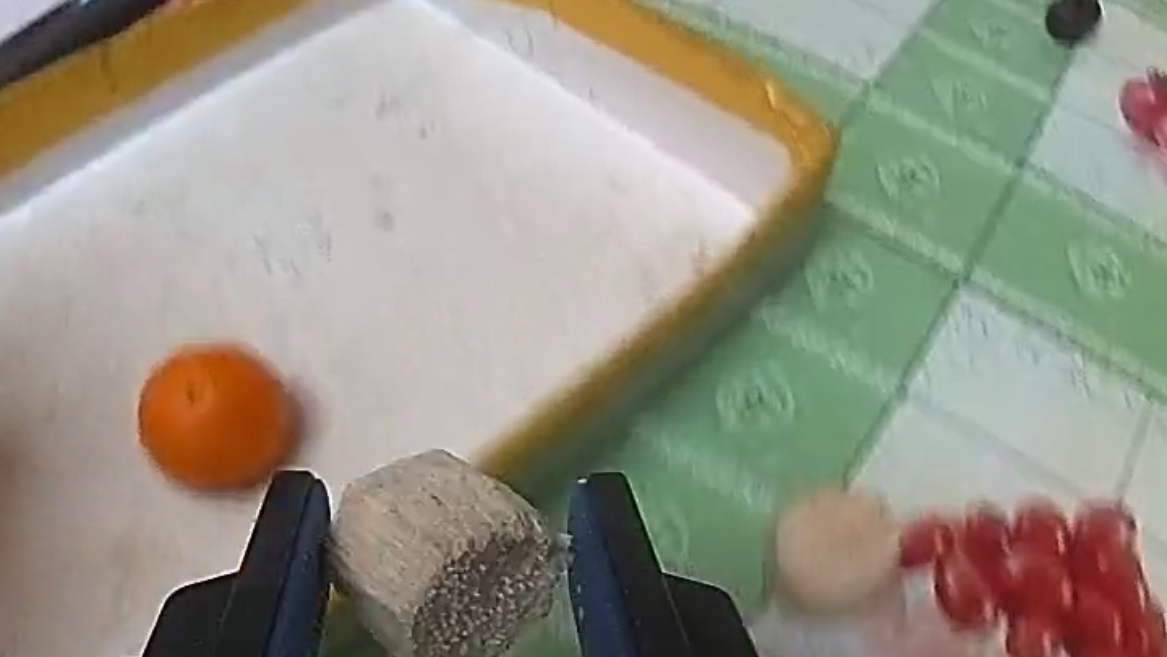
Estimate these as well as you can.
the orange at (214, 416) width across:
0.037 m
measured depth of the orange at (214, 416):
0.215 m
